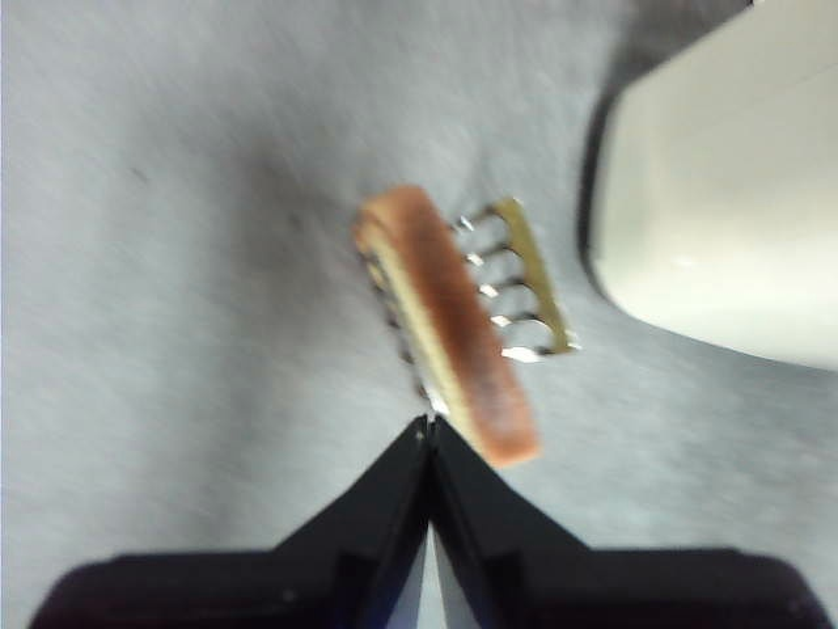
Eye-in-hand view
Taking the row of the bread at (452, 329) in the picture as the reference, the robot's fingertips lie below it.
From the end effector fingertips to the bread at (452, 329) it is 3.3 inches.
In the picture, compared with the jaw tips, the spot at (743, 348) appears higher.
